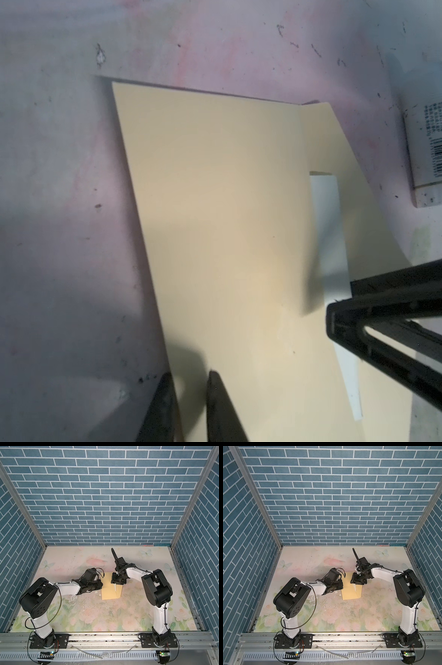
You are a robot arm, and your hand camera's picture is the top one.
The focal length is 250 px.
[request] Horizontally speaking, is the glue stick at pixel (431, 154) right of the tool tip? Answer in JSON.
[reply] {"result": true}
